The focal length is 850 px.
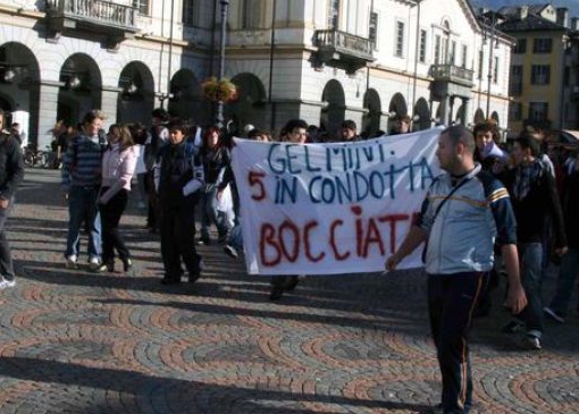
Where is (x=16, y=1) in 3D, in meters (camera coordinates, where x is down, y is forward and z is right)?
(-7.88, 32.87, -10.46)

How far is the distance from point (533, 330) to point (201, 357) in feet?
9.86

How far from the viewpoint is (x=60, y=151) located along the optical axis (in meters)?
32.2

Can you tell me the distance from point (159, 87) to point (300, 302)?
32117 mm

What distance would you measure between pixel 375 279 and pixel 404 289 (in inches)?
25.9

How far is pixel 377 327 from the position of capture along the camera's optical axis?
823cm

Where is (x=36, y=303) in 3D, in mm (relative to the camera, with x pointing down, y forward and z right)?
(947, 8473, -2481)

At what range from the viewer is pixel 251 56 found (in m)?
41.8

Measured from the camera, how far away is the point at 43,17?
3382cm

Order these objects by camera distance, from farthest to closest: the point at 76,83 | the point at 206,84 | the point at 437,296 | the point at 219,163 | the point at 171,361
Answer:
the point at 76,83
the point at 206,84
the point at 219,163
the point at 171,361
the point at 437,296

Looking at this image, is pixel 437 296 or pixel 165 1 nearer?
pixel 437 296

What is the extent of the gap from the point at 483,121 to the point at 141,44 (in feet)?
102

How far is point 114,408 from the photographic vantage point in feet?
18.0

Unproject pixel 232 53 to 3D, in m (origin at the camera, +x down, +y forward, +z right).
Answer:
(-7.60, 42.26, -2.84)

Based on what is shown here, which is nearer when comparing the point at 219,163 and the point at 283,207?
the point at 283,207

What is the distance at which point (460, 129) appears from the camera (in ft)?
17.1

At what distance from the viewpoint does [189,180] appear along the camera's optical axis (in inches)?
382

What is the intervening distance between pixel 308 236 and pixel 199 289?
57.2 inches

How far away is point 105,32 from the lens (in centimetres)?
3605

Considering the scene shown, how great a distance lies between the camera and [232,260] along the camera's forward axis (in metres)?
11.9

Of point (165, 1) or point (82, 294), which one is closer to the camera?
point (82, 294)

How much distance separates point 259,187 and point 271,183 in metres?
0.14

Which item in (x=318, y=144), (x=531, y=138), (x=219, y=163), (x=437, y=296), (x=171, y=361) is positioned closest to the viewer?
(x=437, y=296)
